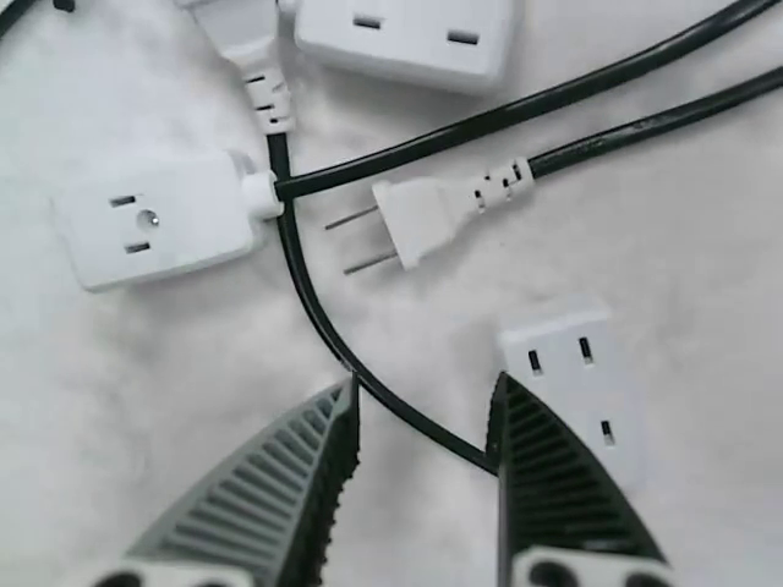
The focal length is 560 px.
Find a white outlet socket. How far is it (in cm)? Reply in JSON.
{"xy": [438, 43], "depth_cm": 11.9}
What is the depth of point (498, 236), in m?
0.142
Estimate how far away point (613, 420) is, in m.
0.145
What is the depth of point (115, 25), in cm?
13.8
